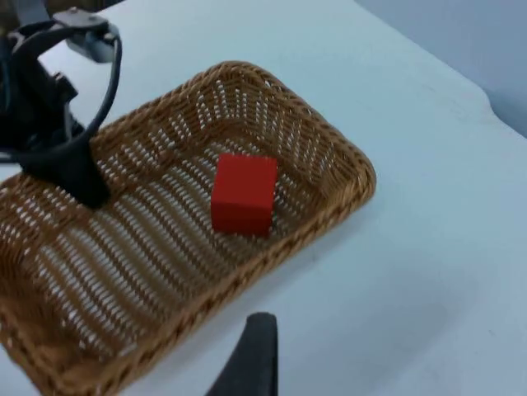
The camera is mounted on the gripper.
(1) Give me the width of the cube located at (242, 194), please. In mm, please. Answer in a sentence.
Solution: The cube located at (242, 194) measures 62 millimeters across.
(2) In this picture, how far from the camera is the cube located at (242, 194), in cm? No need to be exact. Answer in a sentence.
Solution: The cube located at (242, 194) has a depth from the camera of 50 centimeters.
